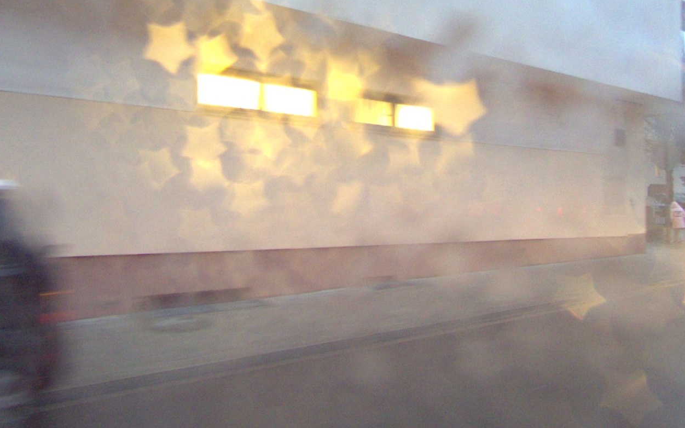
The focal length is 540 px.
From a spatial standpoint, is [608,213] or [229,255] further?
[608,213]

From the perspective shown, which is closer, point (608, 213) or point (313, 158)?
point (313, 158)

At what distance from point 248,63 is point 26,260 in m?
5.14

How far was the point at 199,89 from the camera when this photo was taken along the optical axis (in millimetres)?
7205

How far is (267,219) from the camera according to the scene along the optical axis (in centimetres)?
792

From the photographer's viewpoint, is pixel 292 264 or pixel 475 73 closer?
pixel 292 264

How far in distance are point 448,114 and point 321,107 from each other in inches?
117

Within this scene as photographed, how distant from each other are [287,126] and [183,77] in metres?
1.76

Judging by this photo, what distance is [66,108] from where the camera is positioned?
6.11 meters

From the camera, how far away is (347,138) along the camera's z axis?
881 centimetres

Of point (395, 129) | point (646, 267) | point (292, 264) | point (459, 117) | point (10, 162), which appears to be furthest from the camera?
point (646, 267)

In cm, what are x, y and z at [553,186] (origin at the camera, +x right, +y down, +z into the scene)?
(459, -59, 1245)

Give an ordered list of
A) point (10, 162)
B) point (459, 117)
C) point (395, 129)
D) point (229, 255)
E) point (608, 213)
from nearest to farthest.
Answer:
point (10, 162) < point (229, 255) < point (395, 129) < point (459, 117) < point (608, 213)

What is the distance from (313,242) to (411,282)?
1.95 m

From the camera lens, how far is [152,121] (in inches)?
267

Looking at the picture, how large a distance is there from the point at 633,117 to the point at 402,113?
8153 mm

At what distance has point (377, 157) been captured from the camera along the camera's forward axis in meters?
9.26

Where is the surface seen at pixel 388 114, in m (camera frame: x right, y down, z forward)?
(0.79, -1.67, 9.48)

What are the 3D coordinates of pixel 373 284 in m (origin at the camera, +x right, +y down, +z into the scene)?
(0.49, 1.09, 8.91)

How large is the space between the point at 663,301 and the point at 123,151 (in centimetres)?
759

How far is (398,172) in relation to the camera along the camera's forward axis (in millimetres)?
9554

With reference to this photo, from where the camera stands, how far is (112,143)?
6.45m

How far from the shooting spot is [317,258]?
27.9 feet
